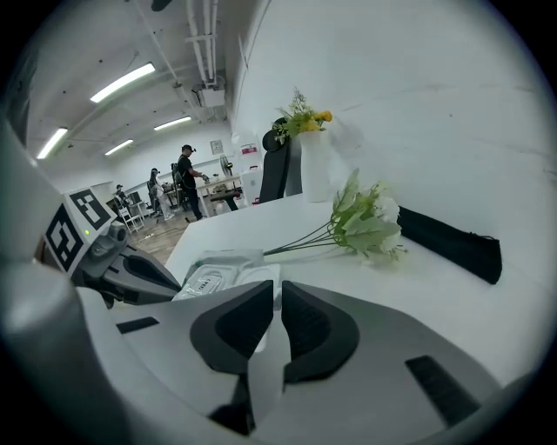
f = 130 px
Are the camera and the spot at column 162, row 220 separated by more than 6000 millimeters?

No

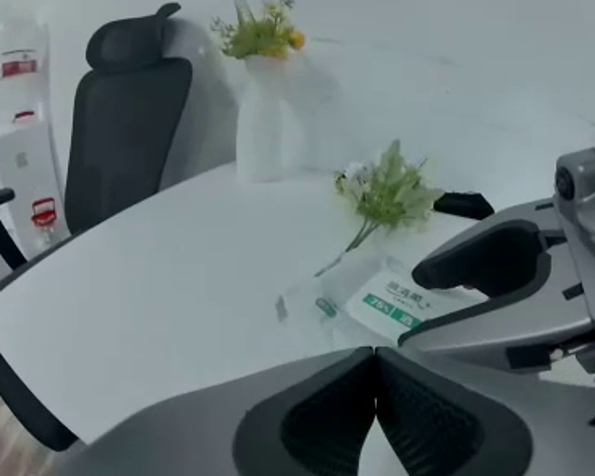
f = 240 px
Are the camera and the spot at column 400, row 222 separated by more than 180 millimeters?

Yes

